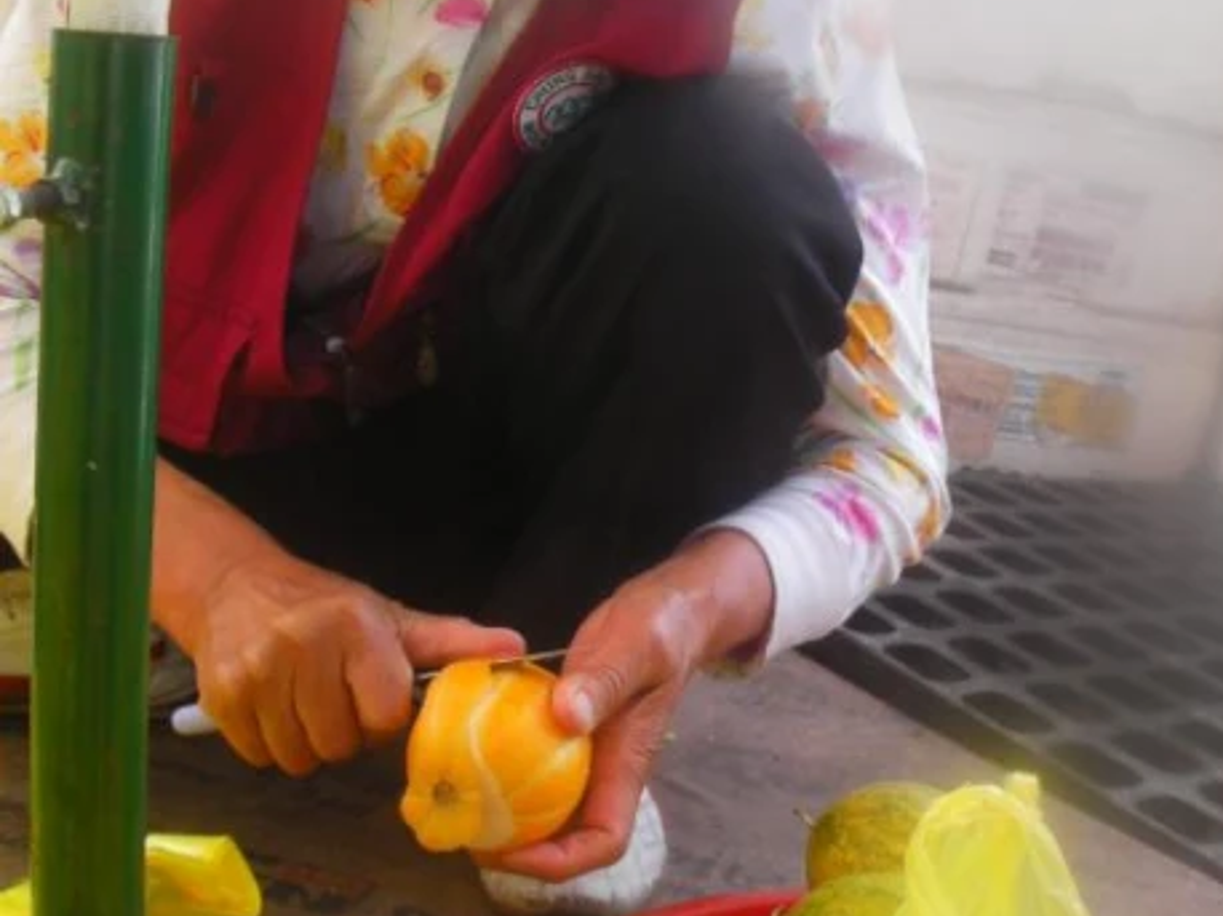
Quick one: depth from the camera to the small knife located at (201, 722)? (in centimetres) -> 177 centimetres.
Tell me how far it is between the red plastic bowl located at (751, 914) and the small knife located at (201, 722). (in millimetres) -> 384 millimetres.
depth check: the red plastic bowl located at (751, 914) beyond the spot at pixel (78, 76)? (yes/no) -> Yes.
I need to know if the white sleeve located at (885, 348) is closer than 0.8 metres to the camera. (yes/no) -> No.
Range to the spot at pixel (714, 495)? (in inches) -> 65 inches.
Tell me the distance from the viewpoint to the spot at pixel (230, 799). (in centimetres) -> 176 centimetres.
